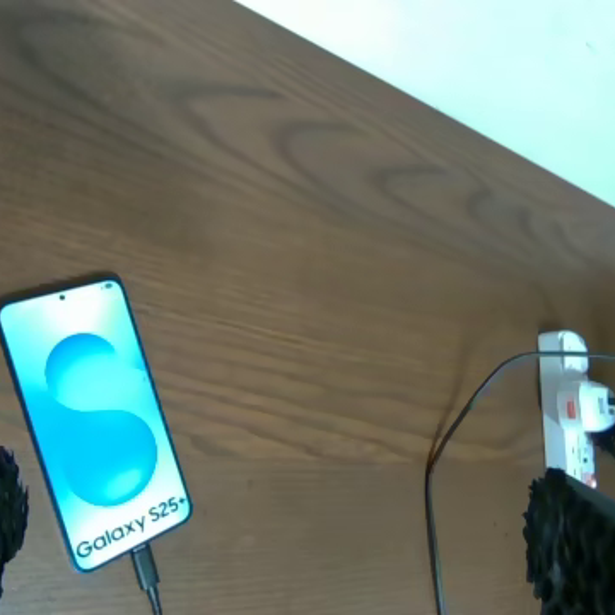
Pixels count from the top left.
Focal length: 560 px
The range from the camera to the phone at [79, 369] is 13 inches.
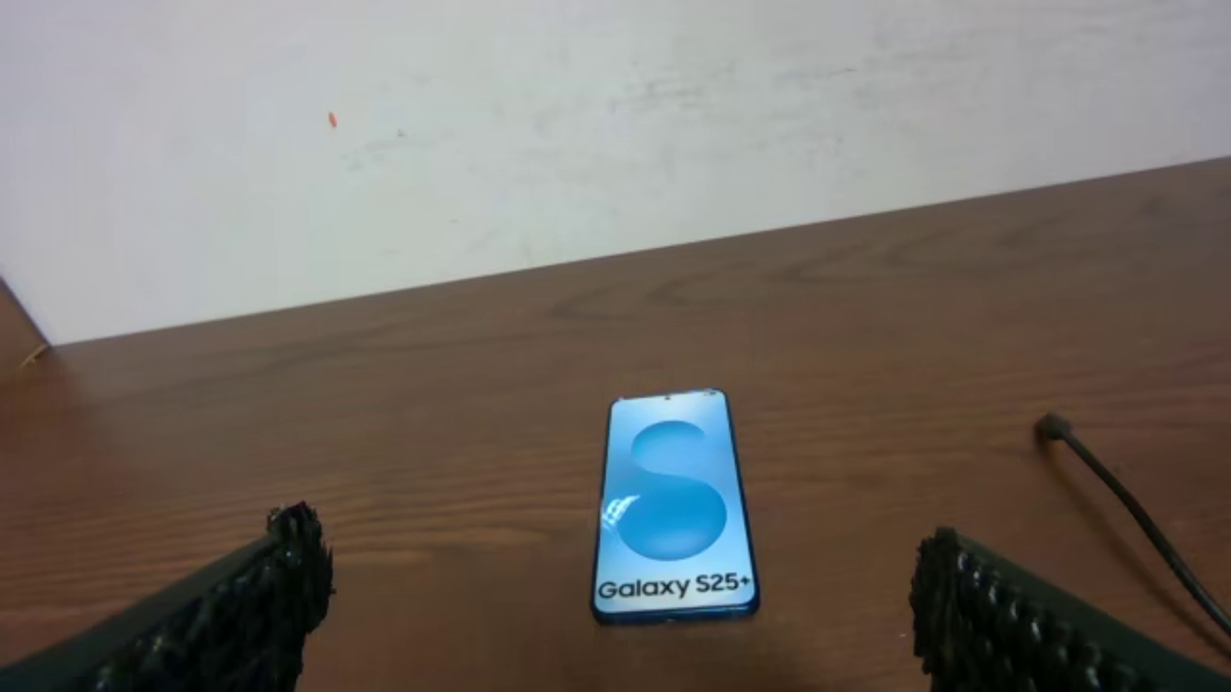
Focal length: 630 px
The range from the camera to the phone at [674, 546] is 12 inches.
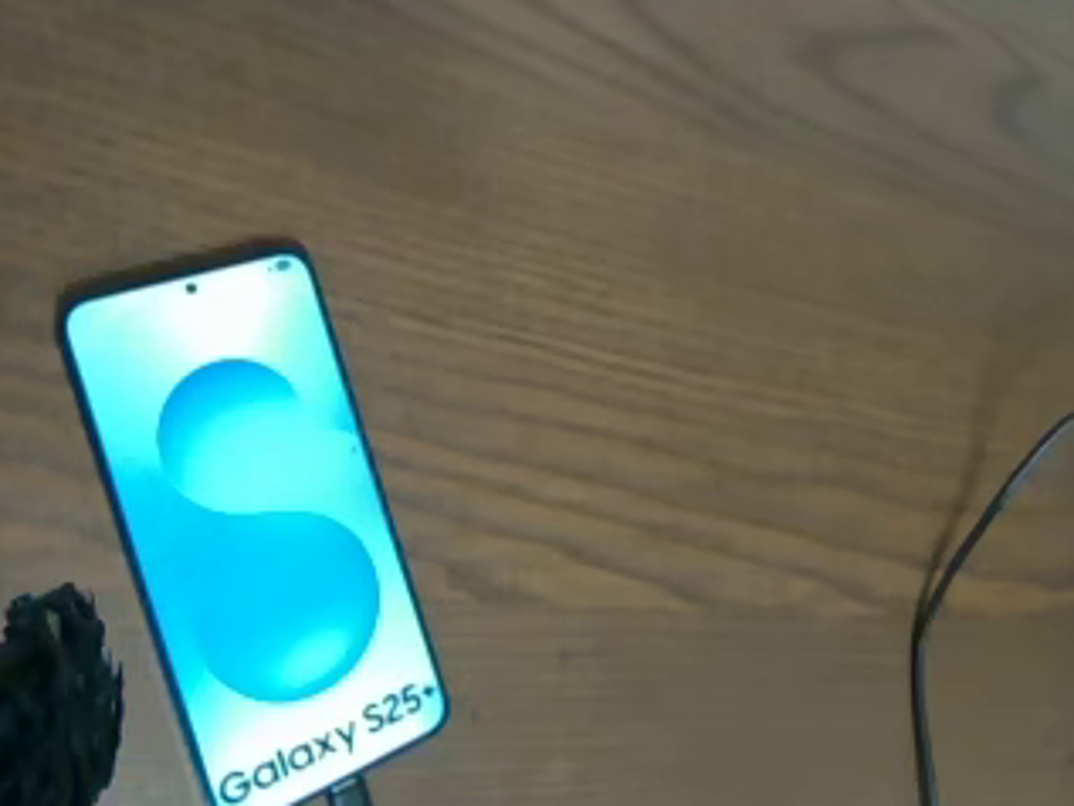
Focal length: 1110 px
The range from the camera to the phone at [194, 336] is 13 inches.
